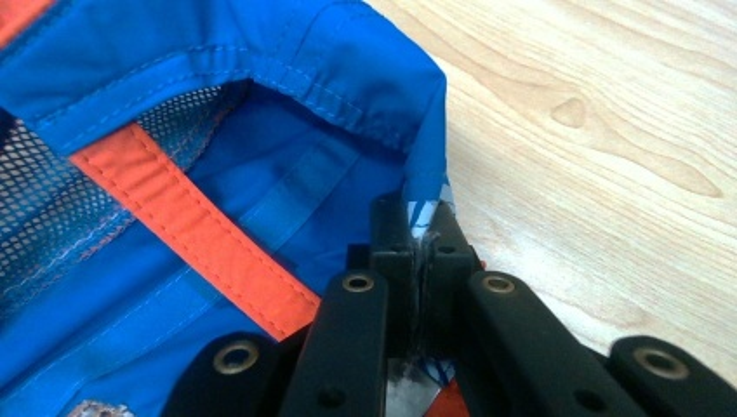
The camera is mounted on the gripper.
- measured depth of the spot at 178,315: 87 mm
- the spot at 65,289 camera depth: 85 mm
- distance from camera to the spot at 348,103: 100 mm
